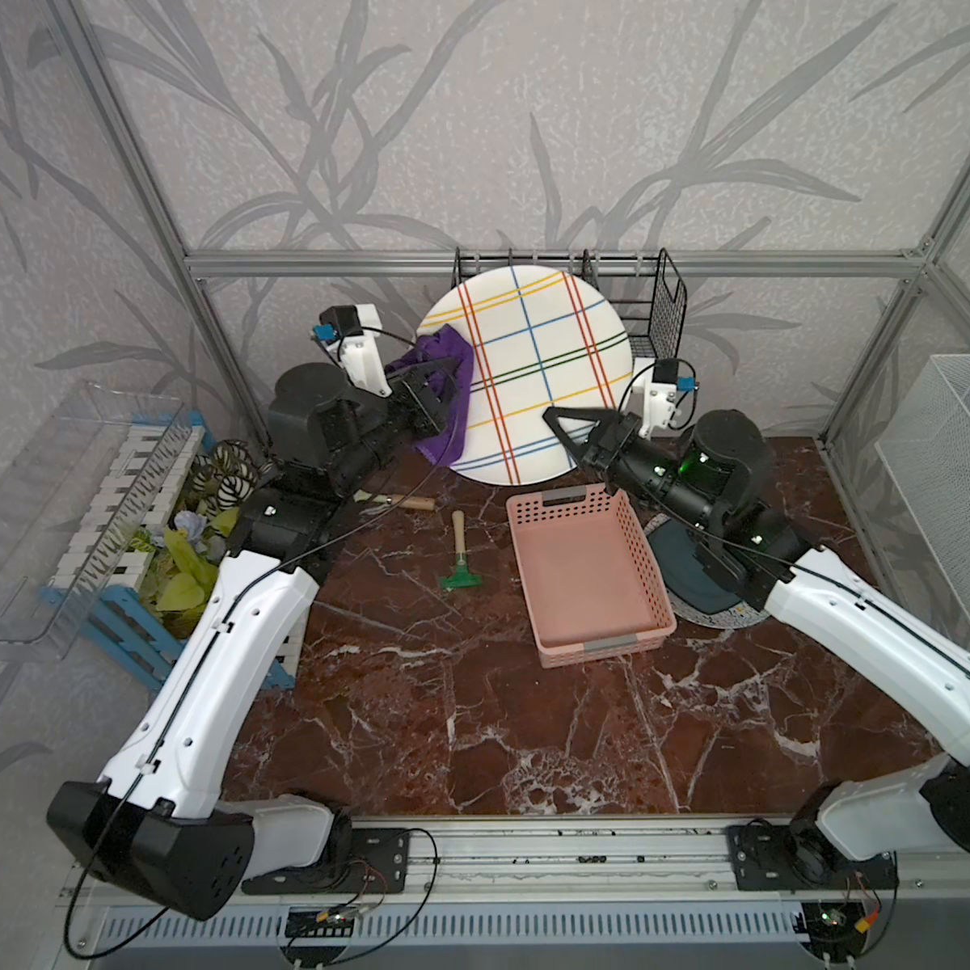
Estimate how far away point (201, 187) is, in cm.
88.4
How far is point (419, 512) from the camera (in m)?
1.106
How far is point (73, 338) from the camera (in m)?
0.751
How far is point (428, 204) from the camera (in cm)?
90.8
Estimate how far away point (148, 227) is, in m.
0.890
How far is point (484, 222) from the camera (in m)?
0.932
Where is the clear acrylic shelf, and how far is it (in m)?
(41, 535), 0.709 m
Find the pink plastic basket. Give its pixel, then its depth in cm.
(589, 572), 100.2 cm
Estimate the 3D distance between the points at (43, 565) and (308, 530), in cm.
47.4
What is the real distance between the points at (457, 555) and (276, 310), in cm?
53.4
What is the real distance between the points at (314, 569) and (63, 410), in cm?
49.3
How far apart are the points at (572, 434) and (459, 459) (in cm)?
12.3
